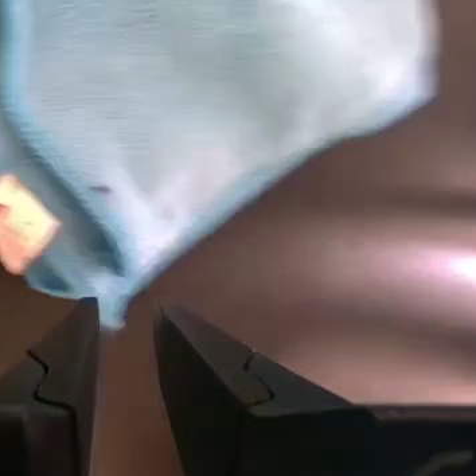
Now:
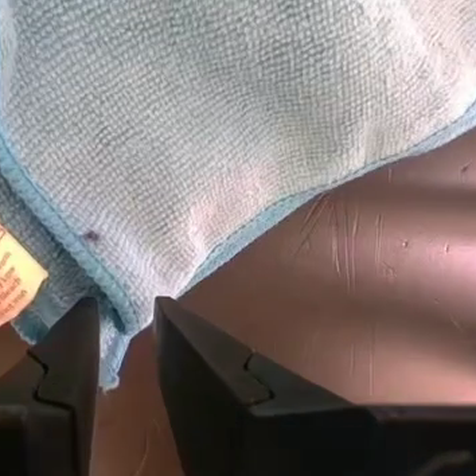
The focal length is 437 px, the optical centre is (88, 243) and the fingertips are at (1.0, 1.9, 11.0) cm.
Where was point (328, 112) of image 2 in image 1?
[280, 93]
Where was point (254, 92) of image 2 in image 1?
[222, 77]
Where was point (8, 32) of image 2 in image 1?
[23, 30]
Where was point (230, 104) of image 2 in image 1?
[204, 87]
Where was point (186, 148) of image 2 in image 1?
[171, 123]
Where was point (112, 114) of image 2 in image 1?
[111, 94]
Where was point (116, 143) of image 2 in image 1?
[116, 115]
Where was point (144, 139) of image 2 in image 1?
[138, 113]
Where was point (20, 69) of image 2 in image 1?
[36, 57]
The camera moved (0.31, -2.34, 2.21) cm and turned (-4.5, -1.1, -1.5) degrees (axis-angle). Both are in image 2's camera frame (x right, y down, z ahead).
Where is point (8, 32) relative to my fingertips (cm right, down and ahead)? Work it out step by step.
In image 1: (23, 30)
Lens distortion: small
Corrected for the turn = (23, 30) rotated by (4.5, 1.1, 1.5) degrees = (35, -15)
Shift in y = -15 − 32 = -47 px
Pixels from centre = -15 − 243 = -258 px
Depth = (focal length × move down − pixels from centre × move ahead) ÷ shift = (437 × (-2.34) − (-258) × 2.21) ÷ (-47) = (-1022.58 − (-570.18)) ÷ (-47) = -452.4 ÷ (-47) = 9.6 cm
Right of the camera = (x − centre x) × depth ÷ focal length = (8 − 88) × 9.6 ÷ 437 = -1.8 cm
Down from the camera = (y − centre y) × depth ÷ focal length = (32 − 243) × 9.6 ÷ 437 = -4.6 cm
From the fingertips = (right, down, depth) − fingertips = (-1.8, -4.6, 9.6) − (1.0, 1.9, 11.0) = (-2.8, -6.5, -1.4) cm
Between the fingers? no
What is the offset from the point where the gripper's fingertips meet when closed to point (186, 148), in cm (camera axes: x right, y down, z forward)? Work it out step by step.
In image 1: (171, 123)
Lens distortion: small
Corrected for the turn = (171, 123) rotated by (4.5, 1.1, 1.5) degrees = (186, 87)
Shift in y = 87 − 148 = -61 px
Pixels from centre = 87 − 243 = -156 px
Depth = (focal length × move down − pixels from centre × move ahead) ÷ shift = (437 × (-2.34) − (-156) × 2.21) ÷ (-61) = (-1022.58 − (-344.76)) ÷ (-61) = -677.82 ÷ (-61) = 11.1 cm
Right of the camera = (x − centre x) × depth ÷ focal length = (186 − 88) × 11.1 ÷ 437 = 2.5 cm
Down from the camera = (y − centre y) × depth ÷ focal length = (148 − 243) × 11.1 ÷ 437 = -2.4 cm
From the fingertips = (right, down, depth) − fingertips = (2.5, -2.4, 11.1) − (1.0, 1.9, 11.0) = (1.5, -4.3, 0.1) cm
Between the fingers? no
